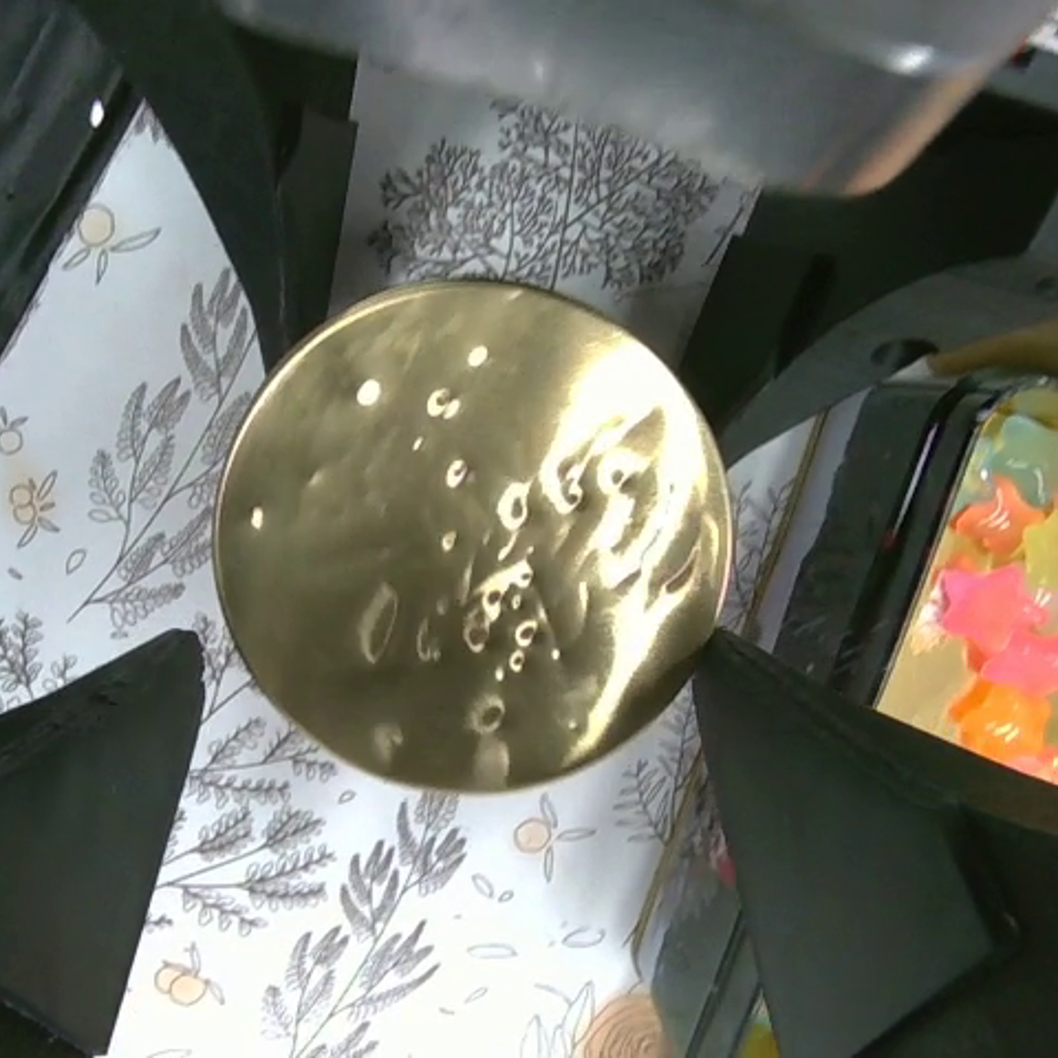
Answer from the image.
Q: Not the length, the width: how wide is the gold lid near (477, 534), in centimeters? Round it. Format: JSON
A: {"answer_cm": 8}
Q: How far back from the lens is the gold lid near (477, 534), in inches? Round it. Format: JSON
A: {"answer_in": 5}
